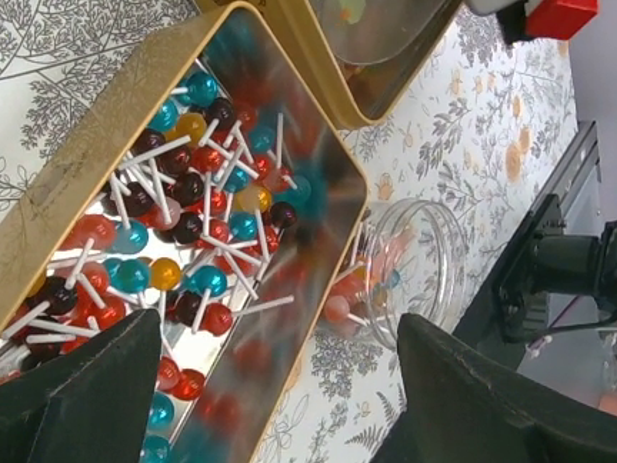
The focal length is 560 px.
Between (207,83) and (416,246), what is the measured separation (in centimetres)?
22.5

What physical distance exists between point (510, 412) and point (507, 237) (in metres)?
0.507

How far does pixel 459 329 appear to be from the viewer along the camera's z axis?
48.0 cm

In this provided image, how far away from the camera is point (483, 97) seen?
50.7 centimetres

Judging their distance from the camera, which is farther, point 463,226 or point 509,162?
point 509,162

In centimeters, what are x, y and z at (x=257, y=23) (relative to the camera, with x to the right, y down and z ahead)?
(-2.0, -8.0, 21.7)

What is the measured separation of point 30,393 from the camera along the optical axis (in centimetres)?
8.6

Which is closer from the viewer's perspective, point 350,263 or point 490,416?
point 490,416

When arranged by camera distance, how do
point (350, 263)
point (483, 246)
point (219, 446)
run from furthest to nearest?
point (483, 246) > point (350, 263) > point (219, 446)

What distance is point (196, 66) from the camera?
0.247 metres

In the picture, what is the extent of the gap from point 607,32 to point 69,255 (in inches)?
28.64

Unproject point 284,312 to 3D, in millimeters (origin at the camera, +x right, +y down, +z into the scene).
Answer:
(-11, 38, 262)

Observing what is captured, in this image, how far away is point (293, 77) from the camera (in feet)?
0.778

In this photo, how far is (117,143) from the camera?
17.5cm

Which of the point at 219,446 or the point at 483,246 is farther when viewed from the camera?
the point at 483,246

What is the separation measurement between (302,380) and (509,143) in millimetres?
354

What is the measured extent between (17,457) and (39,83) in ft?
0.548

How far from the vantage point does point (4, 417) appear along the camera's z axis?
0.074m

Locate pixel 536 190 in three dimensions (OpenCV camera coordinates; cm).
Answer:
(24.7, -4.4, 62.2)

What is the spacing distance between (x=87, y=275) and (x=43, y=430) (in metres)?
0.132

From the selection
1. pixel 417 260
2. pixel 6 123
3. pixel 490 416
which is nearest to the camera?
pixel 490 416

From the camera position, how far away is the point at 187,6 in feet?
0.826

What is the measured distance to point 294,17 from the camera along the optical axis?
0.227 m
